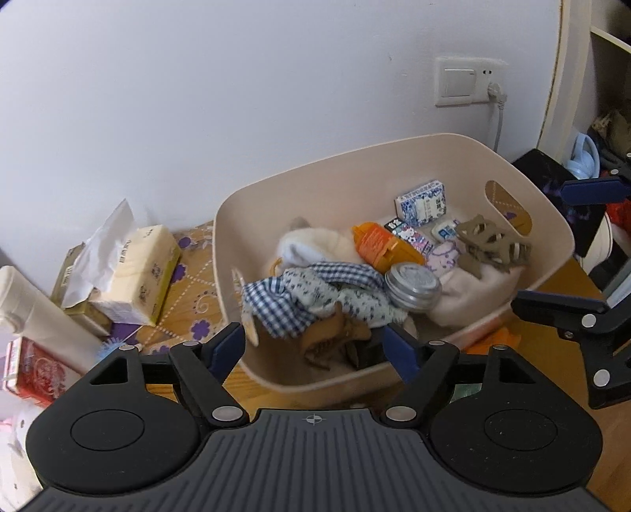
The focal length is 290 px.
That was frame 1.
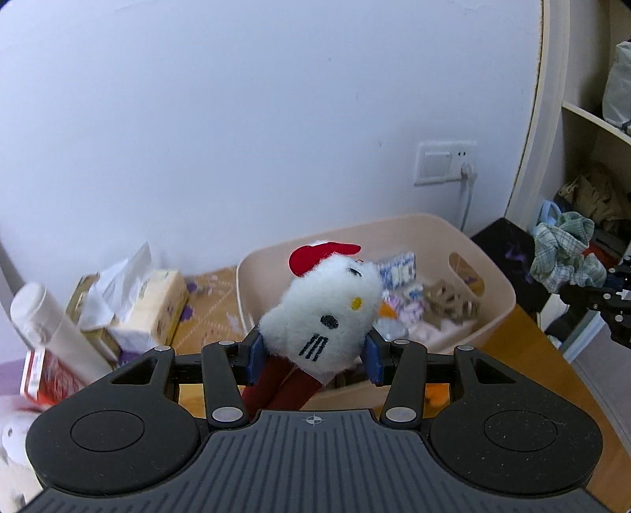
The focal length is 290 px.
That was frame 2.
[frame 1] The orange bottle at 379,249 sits 0.280 metres from the camera.
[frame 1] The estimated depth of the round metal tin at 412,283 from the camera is 0.240 metres.
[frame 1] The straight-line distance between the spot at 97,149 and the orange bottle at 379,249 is 0.364 metres.
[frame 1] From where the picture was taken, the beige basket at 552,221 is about 0.211 metres away.
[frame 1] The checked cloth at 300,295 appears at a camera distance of 0.215 metres.
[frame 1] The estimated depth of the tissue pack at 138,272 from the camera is 0.303 metres.
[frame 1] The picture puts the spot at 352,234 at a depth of 0.330 metres.
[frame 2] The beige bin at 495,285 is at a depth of 0.325 metres.
